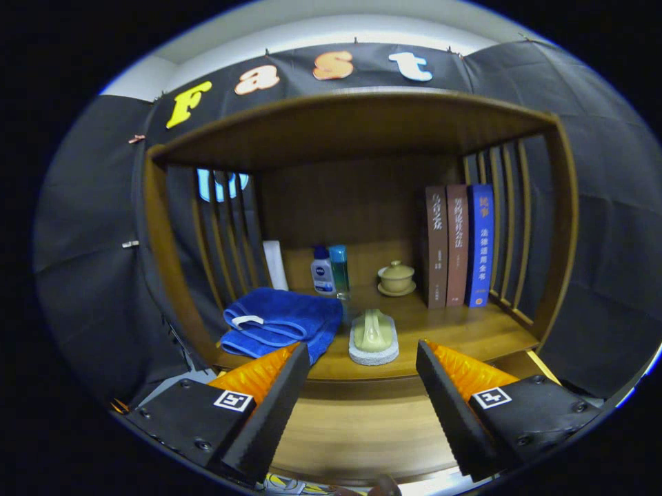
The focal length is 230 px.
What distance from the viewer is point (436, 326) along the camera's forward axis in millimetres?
340

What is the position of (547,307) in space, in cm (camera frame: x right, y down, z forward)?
(30.2, 9.5, 19.5)

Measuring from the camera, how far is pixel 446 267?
37.7 centimetres

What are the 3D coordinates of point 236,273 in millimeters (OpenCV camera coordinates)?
(-198, 57, 441)

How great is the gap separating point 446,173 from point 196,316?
2.048ft

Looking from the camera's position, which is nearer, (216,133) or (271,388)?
(271,388)

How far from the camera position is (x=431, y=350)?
110 mm

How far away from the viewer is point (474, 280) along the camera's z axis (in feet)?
1.163

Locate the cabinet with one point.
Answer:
[429, 336]

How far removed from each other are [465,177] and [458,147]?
11.8cm

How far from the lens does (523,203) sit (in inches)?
10.07

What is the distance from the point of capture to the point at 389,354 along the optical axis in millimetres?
270

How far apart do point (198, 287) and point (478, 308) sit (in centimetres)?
118.5

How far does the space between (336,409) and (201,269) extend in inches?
38.30

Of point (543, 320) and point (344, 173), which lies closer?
point (543, 320)

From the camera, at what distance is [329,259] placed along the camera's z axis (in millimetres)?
522

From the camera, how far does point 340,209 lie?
1.789 feet

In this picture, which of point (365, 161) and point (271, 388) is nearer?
point (271, 388)
